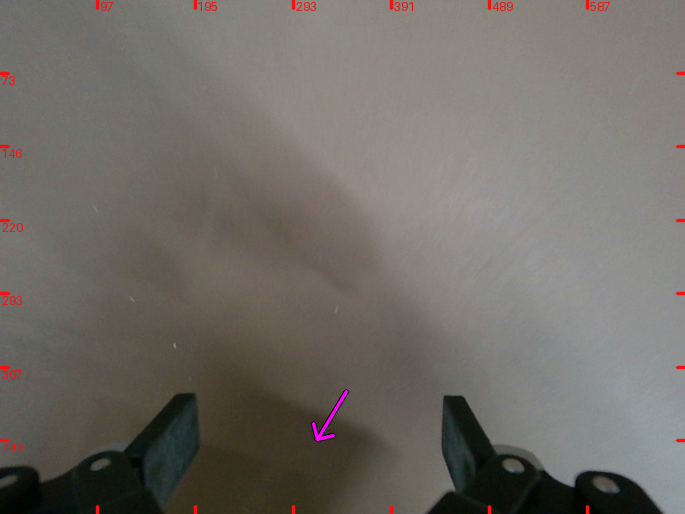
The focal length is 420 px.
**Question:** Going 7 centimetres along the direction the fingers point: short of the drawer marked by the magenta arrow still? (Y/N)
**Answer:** Y

